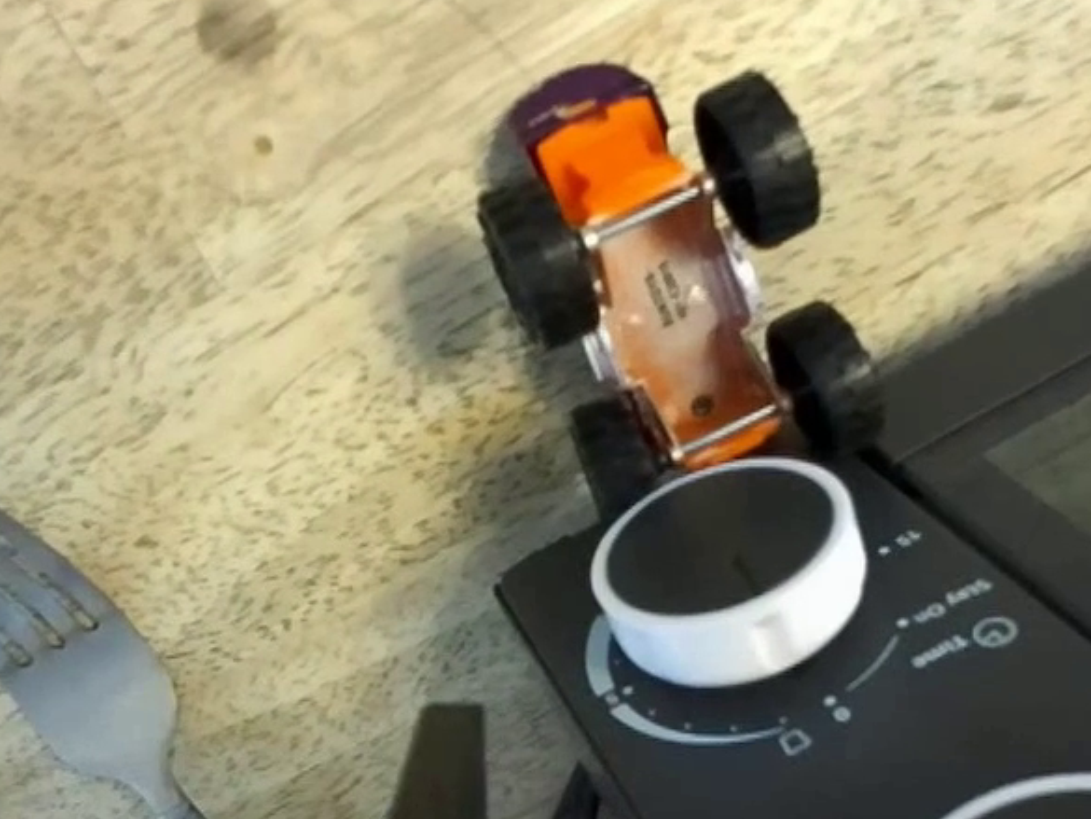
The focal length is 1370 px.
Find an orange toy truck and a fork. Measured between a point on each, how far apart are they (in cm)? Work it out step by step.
Orange toy truck: at (676, 280), depth ~ 23.7 cm
Fork: at (69, 670), depth ~ 25.8 cm
Gap across the image ~ 13.3 cm
Depth gap = 25.8 - 23.7 = 2.1 cm
Straight-line distance = sqrt(gap across the image**2 + depth gap**2) = sqrt(13.3**2 + 2.1**2) = 13.5 cm
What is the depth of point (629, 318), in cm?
23.9
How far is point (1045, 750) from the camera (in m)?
0.185
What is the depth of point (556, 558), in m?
0.256
